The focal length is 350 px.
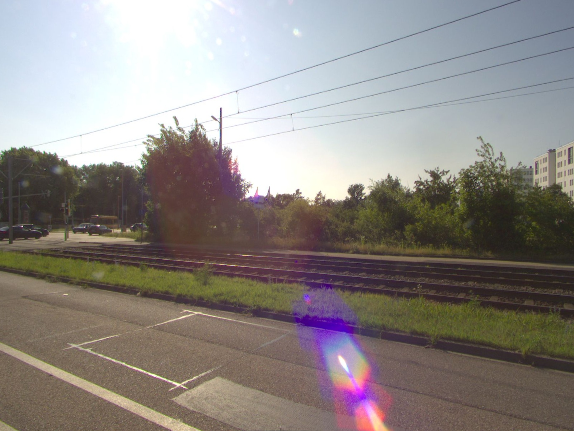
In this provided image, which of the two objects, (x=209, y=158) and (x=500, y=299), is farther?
(x=209, y=158)

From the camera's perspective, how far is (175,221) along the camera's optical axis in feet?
108

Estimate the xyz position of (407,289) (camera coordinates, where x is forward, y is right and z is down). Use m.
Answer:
(9.39, 3.16, 1.89)

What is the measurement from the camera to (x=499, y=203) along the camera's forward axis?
59.2 feet

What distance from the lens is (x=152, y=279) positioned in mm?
9093

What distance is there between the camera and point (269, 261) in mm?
16369

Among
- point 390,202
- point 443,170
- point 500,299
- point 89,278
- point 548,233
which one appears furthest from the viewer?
point 443,170

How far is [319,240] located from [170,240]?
14862 millimetres

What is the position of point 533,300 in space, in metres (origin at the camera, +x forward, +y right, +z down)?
(8.05, 5.51, 1.82)

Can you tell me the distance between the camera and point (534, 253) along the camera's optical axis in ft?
56.4

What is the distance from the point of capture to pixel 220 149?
31.0m

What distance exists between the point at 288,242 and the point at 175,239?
40.9 feet

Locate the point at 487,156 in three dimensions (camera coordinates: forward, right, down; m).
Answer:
(18.20, 10.08, -2.85)

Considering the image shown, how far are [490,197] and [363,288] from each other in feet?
41.7

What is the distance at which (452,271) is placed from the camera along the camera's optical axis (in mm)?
12257

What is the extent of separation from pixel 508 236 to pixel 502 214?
3.53 feet

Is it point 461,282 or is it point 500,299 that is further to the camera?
point 461,282

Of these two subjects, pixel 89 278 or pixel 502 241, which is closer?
pixel 89 278

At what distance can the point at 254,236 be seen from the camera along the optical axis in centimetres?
2680

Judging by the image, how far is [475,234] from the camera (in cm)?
1892

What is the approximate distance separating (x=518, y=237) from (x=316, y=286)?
13504 mm

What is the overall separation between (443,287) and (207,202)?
1007 inches

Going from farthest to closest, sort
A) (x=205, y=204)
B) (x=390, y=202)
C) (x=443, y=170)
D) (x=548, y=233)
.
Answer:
1. (x=443, y=170)
2. (x=205, y=204)
3. (x=390, y=202)
4. (x=548, y=233)
